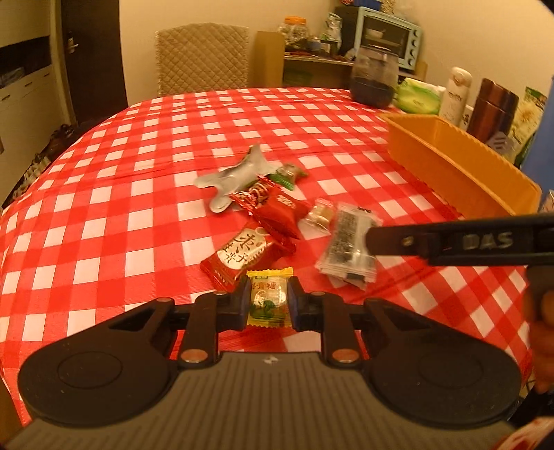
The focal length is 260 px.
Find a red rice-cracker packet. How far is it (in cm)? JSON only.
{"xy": [239, 254], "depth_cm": 18.5}
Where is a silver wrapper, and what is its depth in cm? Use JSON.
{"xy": [235, 177], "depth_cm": 27.0}
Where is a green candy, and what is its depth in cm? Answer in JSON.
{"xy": [288, 173], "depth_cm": 29.3}
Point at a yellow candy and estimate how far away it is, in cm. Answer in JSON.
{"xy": [269, 298], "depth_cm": 13.3}
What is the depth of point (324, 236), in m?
0.240
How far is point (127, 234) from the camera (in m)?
0.224
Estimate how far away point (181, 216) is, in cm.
24.8
